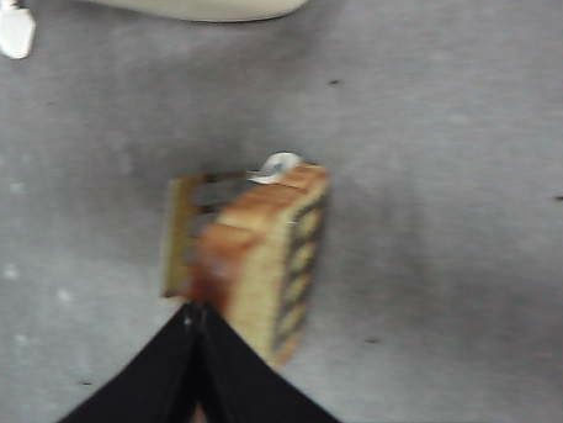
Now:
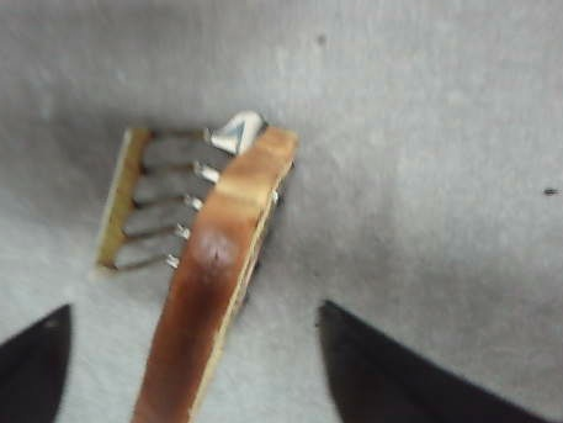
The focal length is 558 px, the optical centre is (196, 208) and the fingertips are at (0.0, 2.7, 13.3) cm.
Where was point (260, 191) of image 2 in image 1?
[256, 219]
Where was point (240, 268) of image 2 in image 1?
[236, 282]
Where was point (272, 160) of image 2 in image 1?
[281, 192]
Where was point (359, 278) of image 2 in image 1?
[399, 293]
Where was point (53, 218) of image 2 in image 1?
[139, 257]
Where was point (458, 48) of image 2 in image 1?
[454, 75]
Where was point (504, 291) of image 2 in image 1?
[536, 298]
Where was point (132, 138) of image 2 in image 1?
[180, 185]
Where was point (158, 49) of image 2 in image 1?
[204, 107]
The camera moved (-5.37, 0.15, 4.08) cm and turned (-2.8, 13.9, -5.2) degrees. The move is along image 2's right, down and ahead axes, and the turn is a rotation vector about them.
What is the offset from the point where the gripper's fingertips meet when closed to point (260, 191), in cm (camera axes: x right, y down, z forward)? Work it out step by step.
In image 1: (256, 219)
Lens distortion: small
With the camera's turn undone = (256, 219) rotated by (2.8, -13.9, 5.2) degrees = (120, 191)
Disparity in x = 120 - 260 = -140 px
Pixels from centre = 120 - 196 = -76 px
Depth = (focal length * move right - pixels from centre * move ahead) / disparity = (558 * (-5.37) - (-76) * 4.08) / (-140) = (-2996.46 - (-310.08)) / (-140) = -2686.38 / (-140) = 19.2 cm
Right of the camera = (x - centre x) * depth / focal length = (260 - 196) * 19.2 / 558 = 2.2 cm
Down from the camera = (y - centre y) * depth / focal length = (191 - 208) * 19.2 / 558 = -0.6 cm
Offset = (right, down, depth) - fingertips = (2.2, -0.6, 19.2) - (0.0, 2.7, 13.3) = (2.2, -3.3, 5.9) cm
Would the fingertips close on that exact spot? no
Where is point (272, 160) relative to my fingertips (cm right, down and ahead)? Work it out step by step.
In image 1: (281, 192)
Lens distortion: small
With the camera's turn undone = (281, 192) rotated by (2.8, -13.9, 5.2) degrees = (147, 166)
Disparity in x = 147 - 272 = -125 px
Pixels from centre = 147 - 196 = -49 px
Depth = (focal length * move right - pixels from centre * move ahead) / disparity = (558 * (-5.37) - (-49) * 4.08) / (-125) = (-2996.46 - (-199.92)) / (-125) = -2796.54 / (-125) = 22.4 cm
Right of the camera = (x - centre x) * depth / focal length = (272 - 196) * 22.4 / 558 = 3.1 cm
Down from the camera = (y - centre y) * depth / focal length = (160 - 208) * 22.4 / 558 = -1.9 cm
Offset = (right, down, depth) - fingertips = (3.1, -1.9, 22.4) - (0.0, 2.7, 13.3) = (3.1, -4.6, 9.1) cm
Would the fingertips close on that exact spot? no
